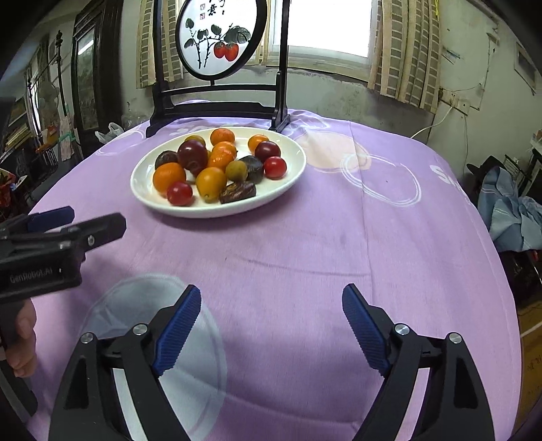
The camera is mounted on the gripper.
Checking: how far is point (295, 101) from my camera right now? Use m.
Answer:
0.911 metres
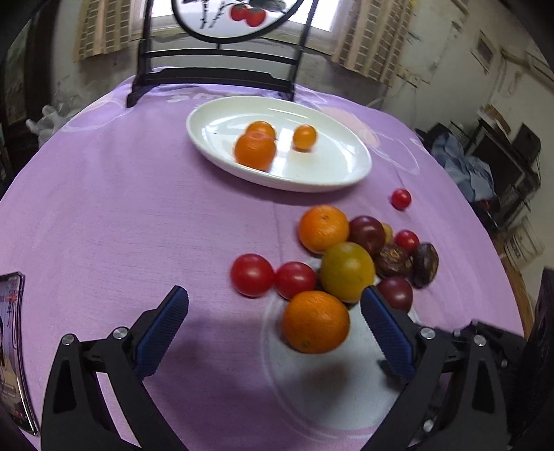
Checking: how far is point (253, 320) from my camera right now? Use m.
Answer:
0.140 metres
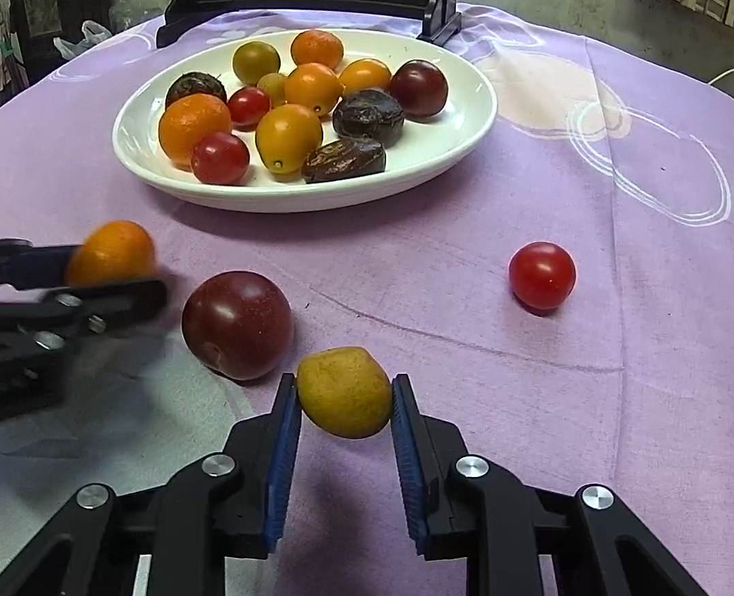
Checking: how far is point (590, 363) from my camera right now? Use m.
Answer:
0.162 metres
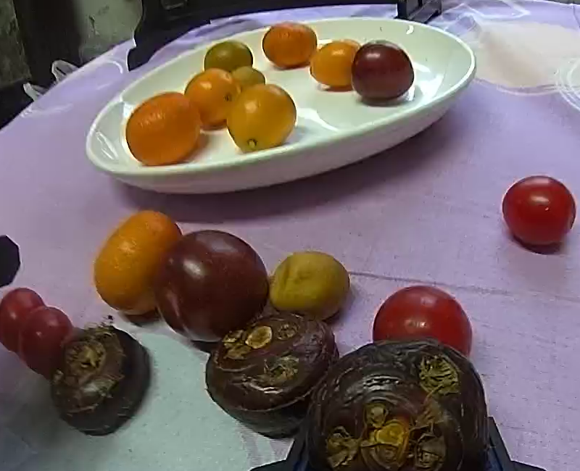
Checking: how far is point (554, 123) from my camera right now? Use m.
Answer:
0.228 metres
